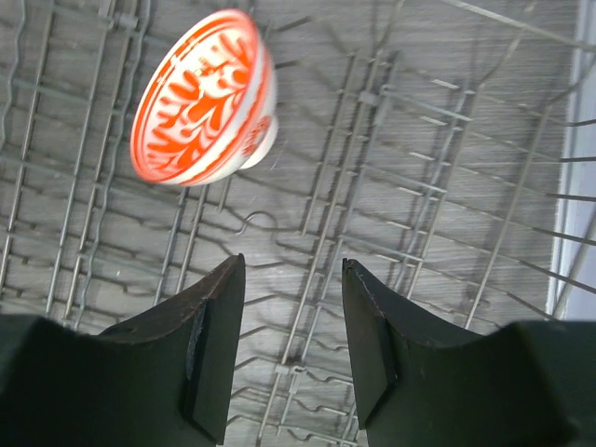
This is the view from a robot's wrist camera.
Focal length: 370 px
Depth to the point at (422, 155), please. (in metres)
0.295m
More than 0.4m between the camera and the point at (163, 107)? Write 1 for yes and 0 for no.
0
How far away from the viewer does the point at (294, 290) sit, in metres?
0.309m
Tell me the distance between the point at (554, 142) and the point at (422, 155). (in metres)
0.112m
Which one is farther, camera-wise: the point at (6, 142) or the point at (413, 433)?
the point at (6, 142)
